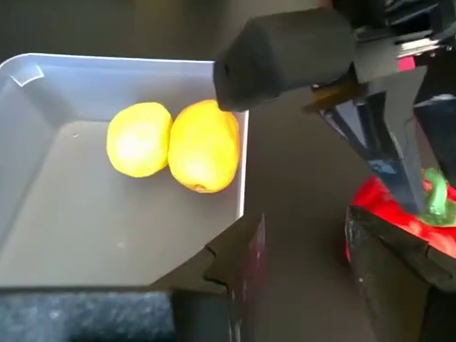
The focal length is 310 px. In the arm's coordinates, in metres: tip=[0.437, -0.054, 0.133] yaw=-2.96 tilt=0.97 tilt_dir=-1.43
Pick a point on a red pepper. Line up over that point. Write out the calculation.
Red pepper: at (449, 226)
Where the gripper would land: (276, 304)
Error right in the picture ≈ 0.089 m
Error up in the picture ≈ 0.024 m
Picture right, in the arm's axes = (cos(yaw), sin(yaw)) = (cos(-2.96), sin(-2.96)) = (-0.984, -0.181)
Picture up, in the arm's axes = (-sin(yaw), cos(yaw)) = (0.181, -0.984)
Move = error right × picture right + error up × picture up = 0.089 × (-0.984, -0.181) + 0.024 × (0.181, -0.984) = (-0.083, -0.040) m
Goal = tip + move = (0.437, -0.054) + (-0.083, -0.040) = (0.354, -0.094) m
Distance to move = √((-0.083)² + (-0.040)²) = 0.092 m
Already lined up (within 0.02 m)? 0.092 ≥ 0.02, so no
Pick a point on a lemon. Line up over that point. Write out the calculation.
Lemon: at (140, 124)
Where the gripper would land: (276, 304)
Error right in the picture ≈ -0.106 m
Error up in the picture ≈ 0.112 m
Picture right, in the arm's axes = (cos(yaw), sin(yaw)) = (cos(-2.96), sin(-2.96)) = (-0.984, -0.181)
Picture up, in the arm's axes = (-sin(yaw), cos(yaw)) = (0.181, -0.984)
Move = error right × picture right + error up × picture up = -0.106 × (-0.984, -0.181) + 0.112 × (0.181, -0.984) = (0.125, -0.091) m
Goal = tip + move = (0.437, -0.054) + (0.125, -0.091) = (0.562, -0.145) m
Distance to move = √(0.125² + (-0.091)²) = 0.155 m
Already lined up (within 0.02 m)? 0.155 ≥ 0.02, so no
